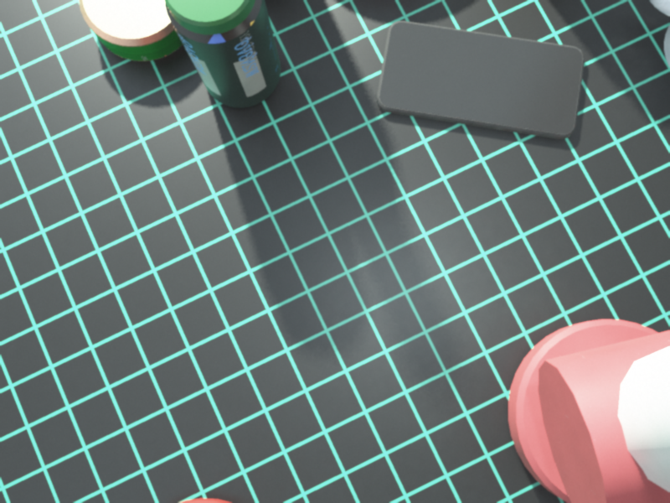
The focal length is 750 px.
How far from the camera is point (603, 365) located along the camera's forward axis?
398 mm

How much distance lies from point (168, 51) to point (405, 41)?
0.18 metres

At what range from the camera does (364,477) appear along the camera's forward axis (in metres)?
0.53

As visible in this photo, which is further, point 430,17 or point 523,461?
point 430,17

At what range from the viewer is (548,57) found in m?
0.56

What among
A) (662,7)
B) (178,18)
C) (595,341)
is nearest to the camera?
(178,18)

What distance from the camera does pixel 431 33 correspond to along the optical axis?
0.57 m

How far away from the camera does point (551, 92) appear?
55.7 centimetres

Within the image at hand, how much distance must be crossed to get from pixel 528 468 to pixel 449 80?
0.29 meters

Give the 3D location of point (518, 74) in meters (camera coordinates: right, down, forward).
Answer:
(0.138, -0.133, 0.560)

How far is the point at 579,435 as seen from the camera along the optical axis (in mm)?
392

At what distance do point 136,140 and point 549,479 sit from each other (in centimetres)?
38.3

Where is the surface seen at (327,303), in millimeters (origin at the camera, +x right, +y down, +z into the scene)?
(-5, 38, 545)

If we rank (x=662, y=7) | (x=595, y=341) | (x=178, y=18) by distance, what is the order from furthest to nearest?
(x=662, y=7) > (x=595, y=341) > (x=178, y=18)

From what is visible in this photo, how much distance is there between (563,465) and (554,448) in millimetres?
15

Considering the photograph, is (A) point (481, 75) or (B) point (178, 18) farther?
(A) point (481, 75)

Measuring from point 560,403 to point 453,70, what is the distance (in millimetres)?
269

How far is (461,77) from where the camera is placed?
1.840ft

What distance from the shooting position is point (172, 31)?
1.807ft

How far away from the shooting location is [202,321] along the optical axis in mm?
546

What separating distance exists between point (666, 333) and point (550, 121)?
0.642 ft

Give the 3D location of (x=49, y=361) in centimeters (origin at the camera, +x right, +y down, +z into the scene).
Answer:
(-20.8, 8.1, 54.5)
